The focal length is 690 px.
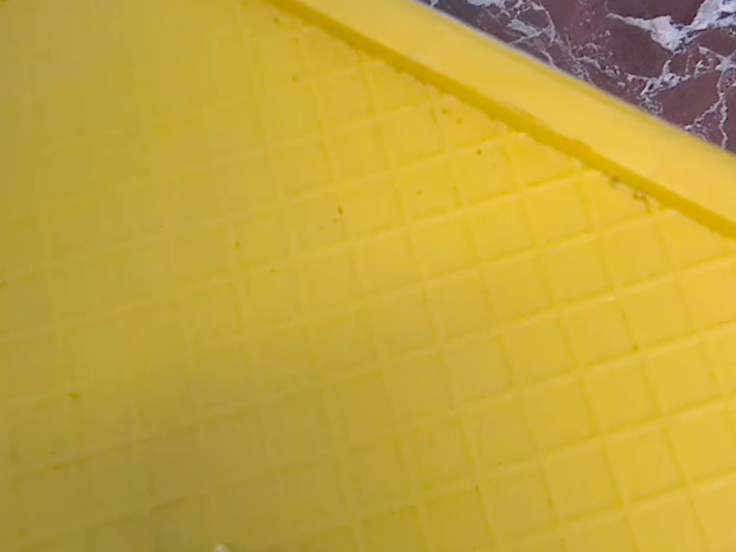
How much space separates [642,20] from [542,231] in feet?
1.06

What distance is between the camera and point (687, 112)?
1.182 ft

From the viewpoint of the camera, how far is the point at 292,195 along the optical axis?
11.6 centimetres

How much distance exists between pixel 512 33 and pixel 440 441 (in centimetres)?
32.6

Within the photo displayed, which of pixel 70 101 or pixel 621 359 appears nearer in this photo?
pixel 621 359

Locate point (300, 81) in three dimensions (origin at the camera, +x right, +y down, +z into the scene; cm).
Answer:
(-1.1, -3.2, 12.2)

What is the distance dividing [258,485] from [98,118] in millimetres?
65

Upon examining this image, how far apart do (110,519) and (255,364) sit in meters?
0.03

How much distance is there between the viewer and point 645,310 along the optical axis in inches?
4.12

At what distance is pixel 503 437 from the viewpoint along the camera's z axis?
0.335 ft

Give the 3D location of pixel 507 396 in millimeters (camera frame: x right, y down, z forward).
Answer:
(21, 17, 104)

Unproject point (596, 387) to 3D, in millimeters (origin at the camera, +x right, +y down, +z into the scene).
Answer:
(35, 16, 102)

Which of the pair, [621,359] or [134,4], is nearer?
[621,359]

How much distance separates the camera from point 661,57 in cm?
37.2

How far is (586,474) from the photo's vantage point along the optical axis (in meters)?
0.10

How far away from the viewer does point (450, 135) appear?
116mm

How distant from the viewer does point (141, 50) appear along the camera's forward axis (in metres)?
0.13

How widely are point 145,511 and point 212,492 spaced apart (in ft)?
0.03

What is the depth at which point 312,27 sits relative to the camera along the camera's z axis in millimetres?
124

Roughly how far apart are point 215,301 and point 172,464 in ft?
0.08
